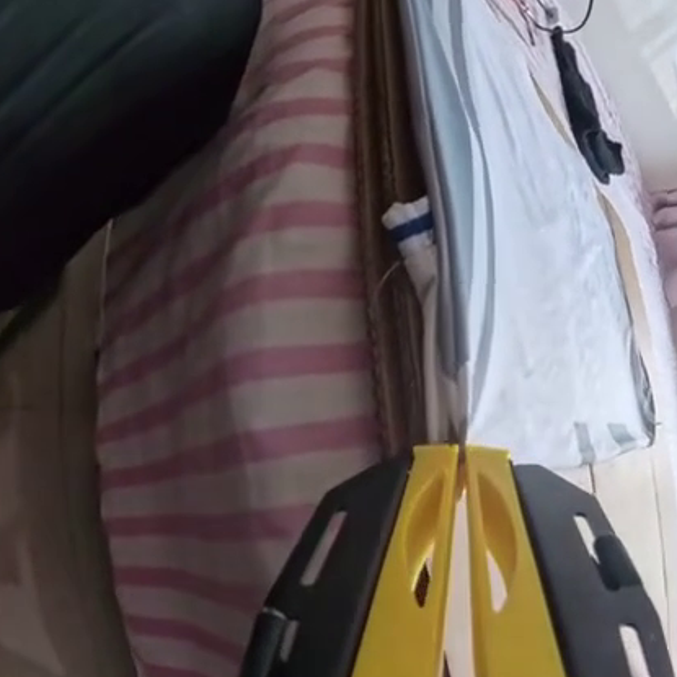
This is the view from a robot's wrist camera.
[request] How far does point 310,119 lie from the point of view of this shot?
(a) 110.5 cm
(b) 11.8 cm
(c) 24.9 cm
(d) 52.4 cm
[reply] c
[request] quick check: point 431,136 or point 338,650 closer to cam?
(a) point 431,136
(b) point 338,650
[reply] b
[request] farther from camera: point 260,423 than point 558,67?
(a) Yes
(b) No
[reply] b
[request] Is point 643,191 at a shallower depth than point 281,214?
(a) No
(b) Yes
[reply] a
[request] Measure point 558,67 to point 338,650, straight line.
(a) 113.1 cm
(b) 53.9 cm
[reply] a
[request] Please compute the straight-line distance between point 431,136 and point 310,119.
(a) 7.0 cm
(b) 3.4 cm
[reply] a
